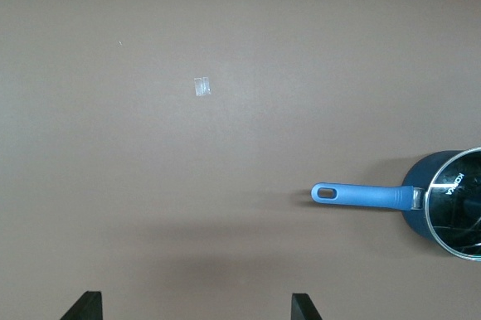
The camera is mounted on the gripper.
Question: Tell me the width of the handle at pixel [396, 198] in the real world. In centimeters, please. Number only.
Answer: 2.9

Question: Give an estimate of the overall length of the handle at pixel [396, 198]. In centimeters, please. Number only.
Answer: 15.7

Question: please estimate depth for the handle at pixel [396, 198]
In centimeters, please. Number only.
Answer: 46.9

